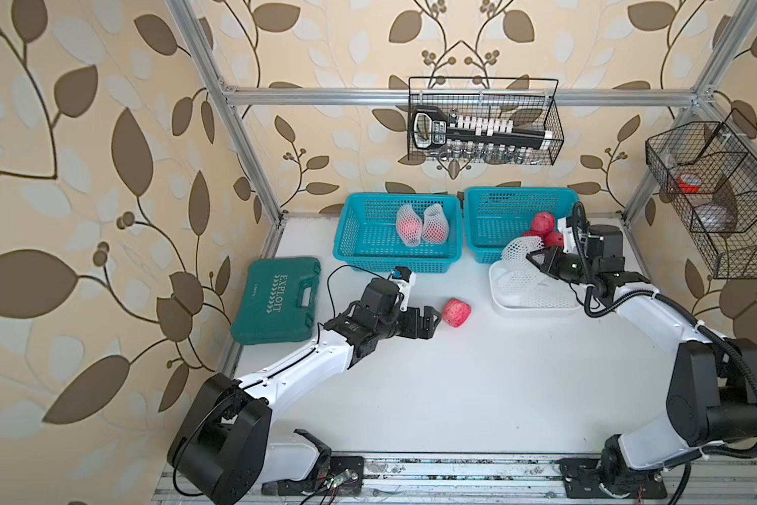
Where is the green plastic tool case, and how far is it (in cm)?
(278, 302), 96.5 cm
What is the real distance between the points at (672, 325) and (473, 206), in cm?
73.5
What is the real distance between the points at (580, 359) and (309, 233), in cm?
88.2
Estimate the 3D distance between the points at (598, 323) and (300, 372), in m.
0.789
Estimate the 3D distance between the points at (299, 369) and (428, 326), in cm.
30.7
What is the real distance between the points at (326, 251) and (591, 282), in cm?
66.8
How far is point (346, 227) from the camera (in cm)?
109.0
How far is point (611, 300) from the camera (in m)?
0.647
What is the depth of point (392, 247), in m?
1.148
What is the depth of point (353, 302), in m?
0.679
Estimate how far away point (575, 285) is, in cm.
100.7
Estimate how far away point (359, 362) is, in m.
0.641
